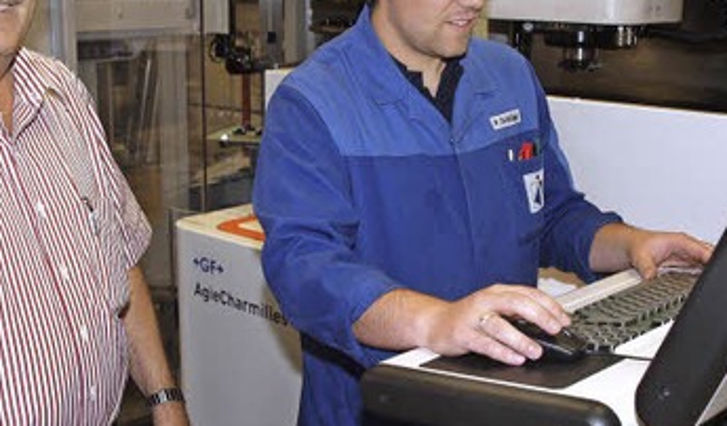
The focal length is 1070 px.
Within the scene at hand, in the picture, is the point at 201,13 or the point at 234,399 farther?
the point at 201,13

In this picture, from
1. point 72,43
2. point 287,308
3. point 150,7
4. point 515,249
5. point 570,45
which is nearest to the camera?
point 287,308

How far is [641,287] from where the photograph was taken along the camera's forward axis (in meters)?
1.16

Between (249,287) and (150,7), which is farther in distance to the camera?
(150,7)

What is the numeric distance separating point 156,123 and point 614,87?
1.59 metres

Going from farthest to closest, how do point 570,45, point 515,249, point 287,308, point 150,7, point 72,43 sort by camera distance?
point 150,7 > point 72,43 > point 570,45 > point 515,249 > point 287,308

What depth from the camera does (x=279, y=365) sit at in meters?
2.17

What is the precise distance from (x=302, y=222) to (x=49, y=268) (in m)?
0.32

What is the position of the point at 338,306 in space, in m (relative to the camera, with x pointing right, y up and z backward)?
(-0.03, -0.11, -1.22)

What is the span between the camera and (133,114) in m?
3.16

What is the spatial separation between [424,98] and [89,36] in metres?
1.53

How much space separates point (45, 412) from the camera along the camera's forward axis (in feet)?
4.31

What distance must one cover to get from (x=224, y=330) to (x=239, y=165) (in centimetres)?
118

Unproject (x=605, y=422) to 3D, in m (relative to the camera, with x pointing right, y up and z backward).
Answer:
(0.17, -0.15, -0.77)

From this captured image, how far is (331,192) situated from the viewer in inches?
54.0

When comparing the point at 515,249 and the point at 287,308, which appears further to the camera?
the point at 515,249

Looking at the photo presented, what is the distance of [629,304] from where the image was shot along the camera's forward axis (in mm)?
1070

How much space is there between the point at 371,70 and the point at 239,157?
196cm

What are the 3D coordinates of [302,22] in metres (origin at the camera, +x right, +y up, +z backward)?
(-0.20, 0.63, -3.55)

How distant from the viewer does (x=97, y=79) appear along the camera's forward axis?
117 inches

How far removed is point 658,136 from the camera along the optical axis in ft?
5.74

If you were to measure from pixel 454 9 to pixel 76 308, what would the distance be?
640 millimetres

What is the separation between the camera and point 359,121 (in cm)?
143
